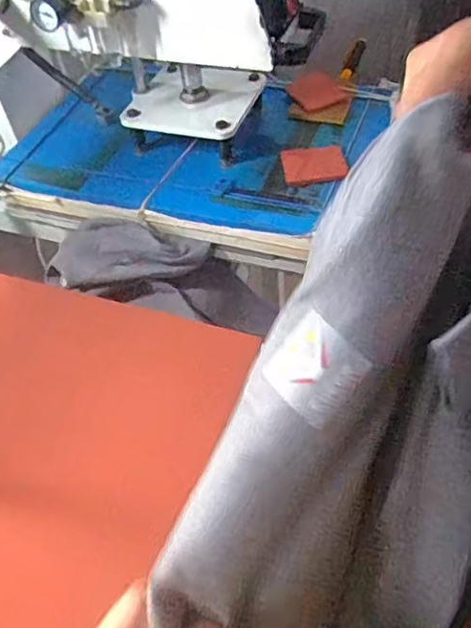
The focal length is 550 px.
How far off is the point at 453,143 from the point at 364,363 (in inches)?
4.48

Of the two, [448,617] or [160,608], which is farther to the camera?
[448,617]

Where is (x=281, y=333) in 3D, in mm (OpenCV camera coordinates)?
(24, 10, 287)

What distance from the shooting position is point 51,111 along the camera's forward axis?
100.4 cm

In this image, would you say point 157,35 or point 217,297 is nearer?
point 157,35

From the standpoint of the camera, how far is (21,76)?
94.3 cm

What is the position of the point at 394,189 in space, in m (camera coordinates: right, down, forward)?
(0.074, -0.058, 0.254)

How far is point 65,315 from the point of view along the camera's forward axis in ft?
2.503

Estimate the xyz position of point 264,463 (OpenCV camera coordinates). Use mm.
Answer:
(15, 74, 283)

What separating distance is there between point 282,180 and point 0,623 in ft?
2.088

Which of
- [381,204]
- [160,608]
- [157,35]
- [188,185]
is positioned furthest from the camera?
[188,185]

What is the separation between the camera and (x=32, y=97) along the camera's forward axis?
3.209 feet

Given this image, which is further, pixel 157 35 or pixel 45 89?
pixel 45 89

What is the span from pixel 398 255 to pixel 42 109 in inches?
36.29

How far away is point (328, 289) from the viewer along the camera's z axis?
0.271 m

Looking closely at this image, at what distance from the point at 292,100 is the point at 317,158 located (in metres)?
0.196

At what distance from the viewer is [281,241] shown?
78.1 cm

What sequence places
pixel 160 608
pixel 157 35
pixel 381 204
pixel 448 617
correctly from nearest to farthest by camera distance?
pixel 381 204 → pixel 160 608 → pixel 448 617 → pixel 157 35

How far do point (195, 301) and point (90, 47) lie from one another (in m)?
0.401

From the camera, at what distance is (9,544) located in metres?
0.557

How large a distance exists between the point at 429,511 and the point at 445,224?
0.721 ft

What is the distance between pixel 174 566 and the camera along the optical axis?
0.981 ft

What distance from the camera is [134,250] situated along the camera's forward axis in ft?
2.691
